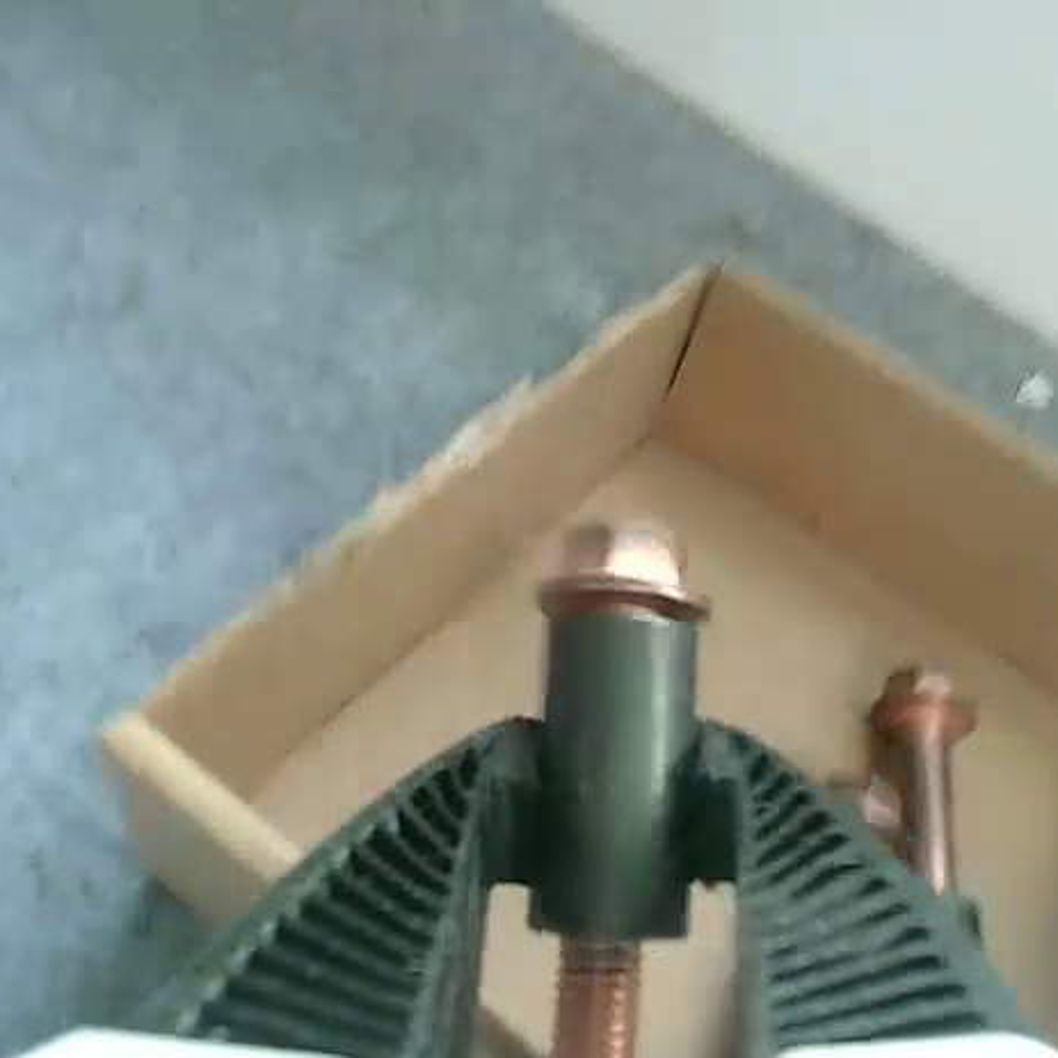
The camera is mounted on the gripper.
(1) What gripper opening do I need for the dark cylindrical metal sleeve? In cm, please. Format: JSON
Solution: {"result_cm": 1.5}
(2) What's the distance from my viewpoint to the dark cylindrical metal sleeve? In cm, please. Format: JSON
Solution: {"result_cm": 11.2}
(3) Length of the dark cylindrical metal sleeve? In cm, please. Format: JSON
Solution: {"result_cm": 3.5}
